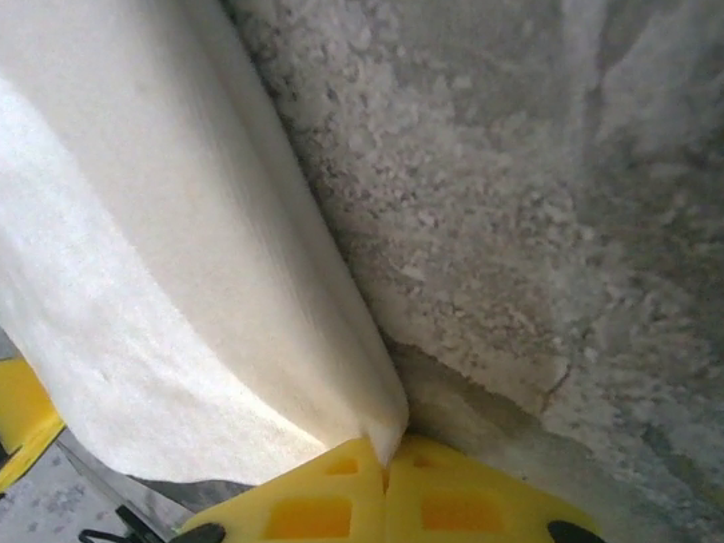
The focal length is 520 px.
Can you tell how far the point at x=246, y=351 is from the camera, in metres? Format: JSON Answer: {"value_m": 0.089}
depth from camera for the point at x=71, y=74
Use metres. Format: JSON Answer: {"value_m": 0.075}
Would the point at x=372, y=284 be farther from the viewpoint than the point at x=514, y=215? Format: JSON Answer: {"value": true}
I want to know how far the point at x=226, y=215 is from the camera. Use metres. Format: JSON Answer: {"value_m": 0.071}
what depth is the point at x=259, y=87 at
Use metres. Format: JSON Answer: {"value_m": 0.067}
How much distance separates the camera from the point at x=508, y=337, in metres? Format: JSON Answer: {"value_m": 0.063}
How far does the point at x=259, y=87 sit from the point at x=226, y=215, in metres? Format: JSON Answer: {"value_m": 0.017}
